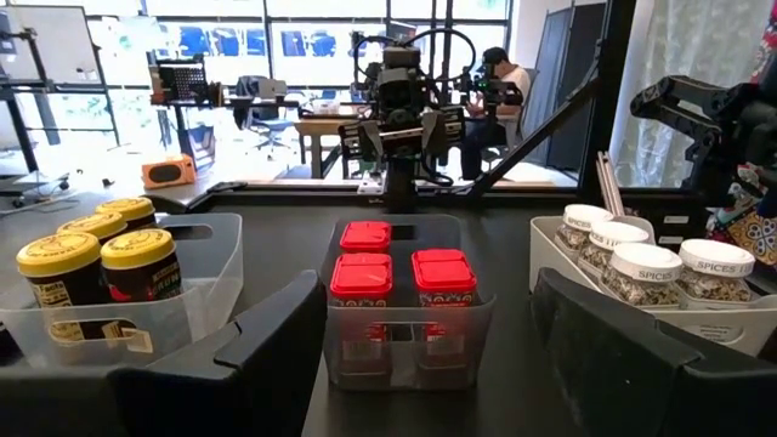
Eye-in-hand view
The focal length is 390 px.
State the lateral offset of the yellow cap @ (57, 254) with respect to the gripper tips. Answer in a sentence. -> Centering the tool tip on the yellow cap @ (57, 254) calls for a sideways translation of 267 mm left.
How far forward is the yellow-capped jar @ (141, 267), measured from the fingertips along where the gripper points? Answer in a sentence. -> Along the tool axis, the yellow-capped jar @ (141, 267) sits beyond the tool tip by 177 mm.
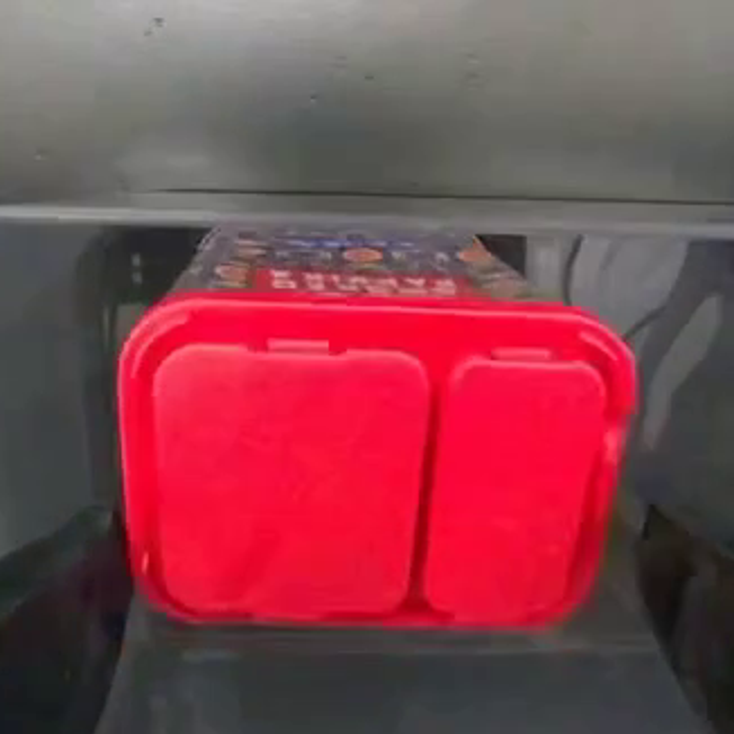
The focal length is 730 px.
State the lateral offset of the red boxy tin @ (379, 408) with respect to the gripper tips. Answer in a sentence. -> Centering the tool tip on the red boxy tin calls for a sideways translation of 3 mm left.
